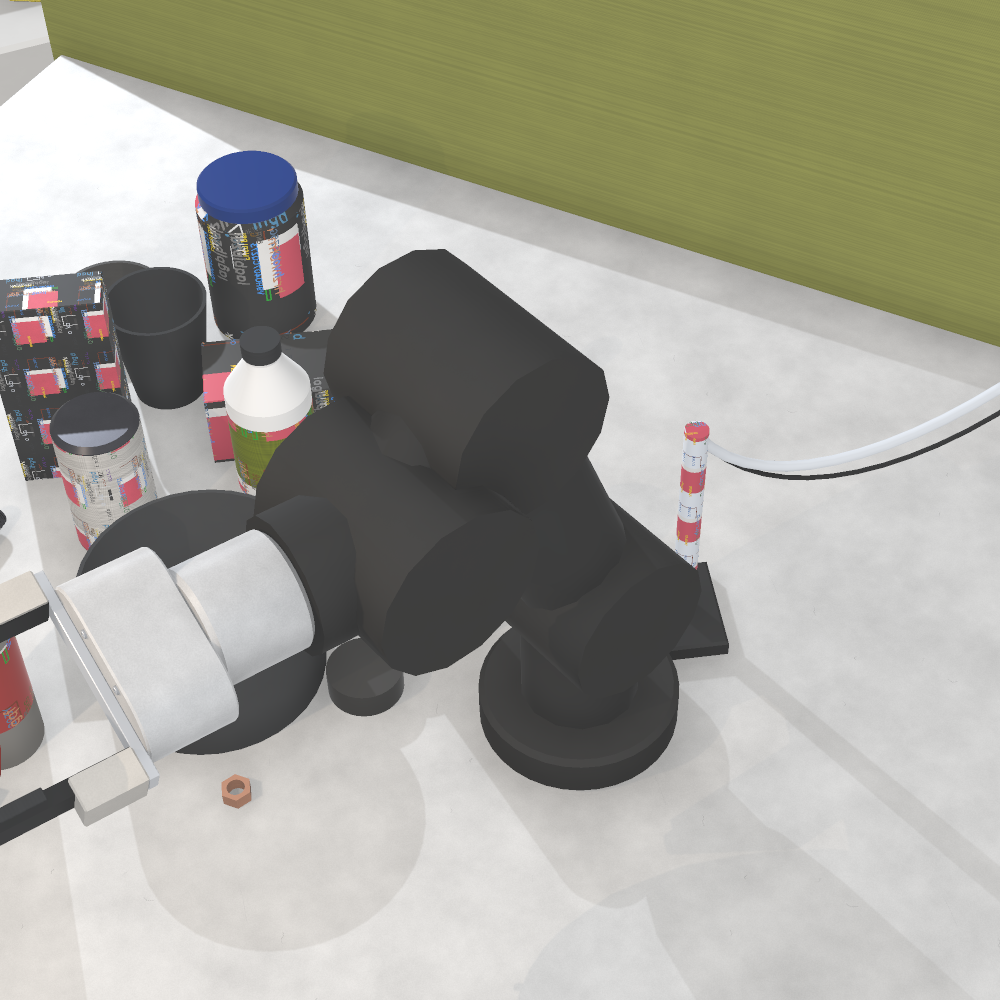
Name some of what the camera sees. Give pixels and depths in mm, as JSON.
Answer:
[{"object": "box", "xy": [54, 357], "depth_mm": 1418}, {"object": "cup", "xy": [165, 354], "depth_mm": 1507}]

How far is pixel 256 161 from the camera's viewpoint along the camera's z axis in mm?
1549

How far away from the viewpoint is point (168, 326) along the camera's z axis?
1577 millimetres

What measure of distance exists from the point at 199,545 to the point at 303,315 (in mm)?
284

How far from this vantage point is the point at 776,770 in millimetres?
1306

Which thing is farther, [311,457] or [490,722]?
[490,722]

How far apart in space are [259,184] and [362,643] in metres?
0.408

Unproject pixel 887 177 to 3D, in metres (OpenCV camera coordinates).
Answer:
(0.317, -0.263, 1.535)

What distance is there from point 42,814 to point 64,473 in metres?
0.520

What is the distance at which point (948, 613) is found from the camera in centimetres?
139.9

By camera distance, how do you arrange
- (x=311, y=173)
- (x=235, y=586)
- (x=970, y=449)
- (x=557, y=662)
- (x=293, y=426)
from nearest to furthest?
(x=235, y=586)
(x=557, y=662)
(x=293, y=426)
(x=970, y=449)
(x=311, y=173)

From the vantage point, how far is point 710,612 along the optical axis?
1.384m

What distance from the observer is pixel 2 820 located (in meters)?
0.900

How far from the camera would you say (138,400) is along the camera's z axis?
1.571m

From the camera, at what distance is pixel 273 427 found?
1.405m

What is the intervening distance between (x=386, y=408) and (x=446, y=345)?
0.050m

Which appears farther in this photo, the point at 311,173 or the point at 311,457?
the point at 311,173

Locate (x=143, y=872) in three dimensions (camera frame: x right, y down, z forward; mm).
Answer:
(-239, 249, 1259)
